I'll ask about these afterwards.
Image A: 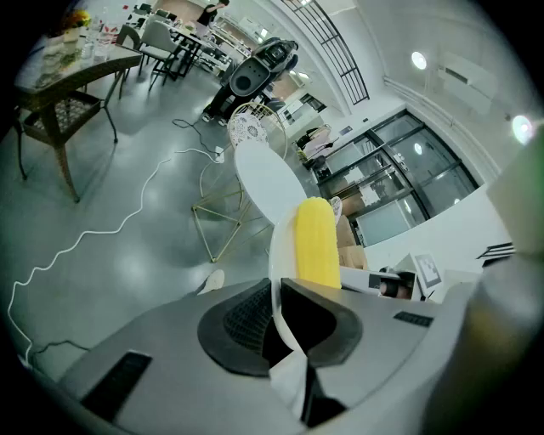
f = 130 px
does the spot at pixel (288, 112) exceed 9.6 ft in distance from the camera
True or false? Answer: True.
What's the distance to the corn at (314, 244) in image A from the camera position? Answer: Approx. 0.4 ft.
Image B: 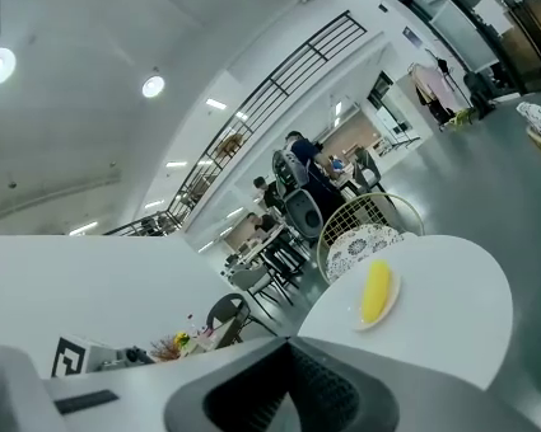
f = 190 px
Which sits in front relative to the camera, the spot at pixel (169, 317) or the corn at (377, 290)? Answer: The corn at (377, 290).
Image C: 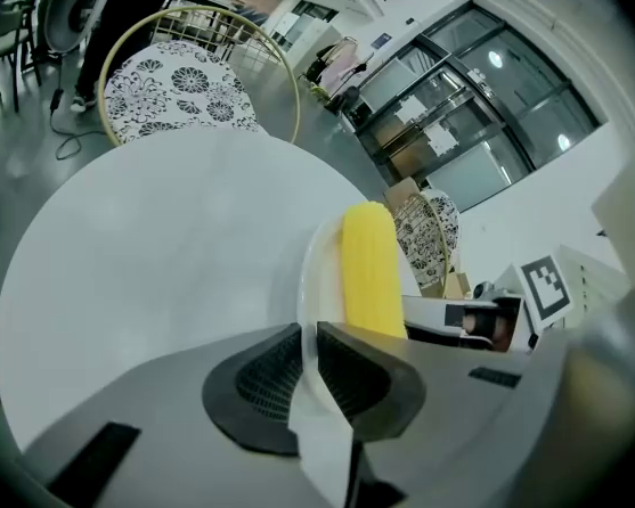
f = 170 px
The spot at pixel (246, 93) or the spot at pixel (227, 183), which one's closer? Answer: The spot at pixel (227, 183).
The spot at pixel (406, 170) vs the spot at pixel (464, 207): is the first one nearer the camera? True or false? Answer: False.
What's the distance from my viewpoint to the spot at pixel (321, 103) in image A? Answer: Approx. 14.4 ft.
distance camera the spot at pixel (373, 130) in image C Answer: Approx. 10.1 ft.
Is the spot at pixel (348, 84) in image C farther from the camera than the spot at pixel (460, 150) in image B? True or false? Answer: True.
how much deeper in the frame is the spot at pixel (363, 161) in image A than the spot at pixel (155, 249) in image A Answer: Approx. 9.7 ft.
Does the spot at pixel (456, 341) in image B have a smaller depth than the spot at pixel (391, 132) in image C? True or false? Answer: True.
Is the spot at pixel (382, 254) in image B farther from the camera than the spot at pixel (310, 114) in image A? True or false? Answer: False.
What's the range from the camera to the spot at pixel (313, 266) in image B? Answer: Approx. 9.2 ft.
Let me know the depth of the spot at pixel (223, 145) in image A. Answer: Approx. 4.6 ft.
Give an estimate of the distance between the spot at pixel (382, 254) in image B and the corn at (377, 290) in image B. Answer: Approx. 0.6 ft.
